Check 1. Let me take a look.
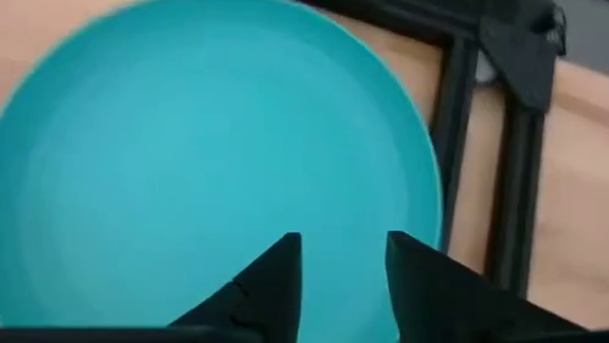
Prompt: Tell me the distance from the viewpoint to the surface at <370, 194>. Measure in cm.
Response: 24.6

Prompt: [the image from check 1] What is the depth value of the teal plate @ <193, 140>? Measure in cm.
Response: 24.6

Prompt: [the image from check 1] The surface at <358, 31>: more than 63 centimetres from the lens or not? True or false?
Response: false

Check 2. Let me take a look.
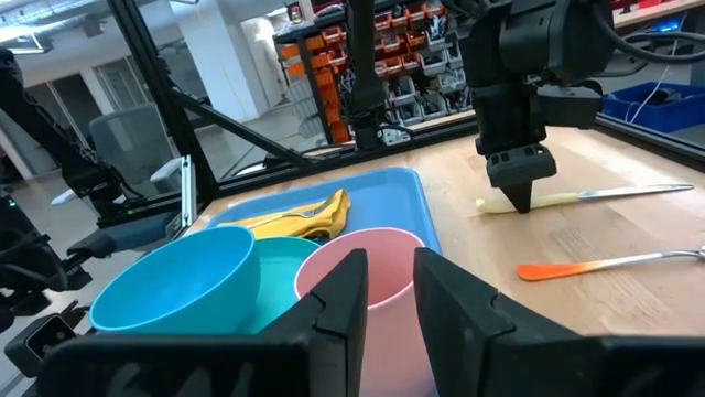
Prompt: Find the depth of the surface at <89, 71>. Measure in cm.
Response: 452.7

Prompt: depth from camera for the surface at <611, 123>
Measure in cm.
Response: 52.0

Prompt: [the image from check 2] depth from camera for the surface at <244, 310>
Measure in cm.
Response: 30.6

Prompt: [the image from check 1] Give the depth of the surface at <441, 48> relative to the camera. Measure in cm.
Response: 29.1

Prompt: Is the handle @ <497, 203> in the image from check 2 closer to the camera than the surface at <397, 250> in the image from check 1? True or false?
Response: false

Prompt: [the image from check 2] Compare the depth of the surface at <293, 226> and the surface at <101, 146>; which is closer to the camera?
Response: surface at <293, 226>

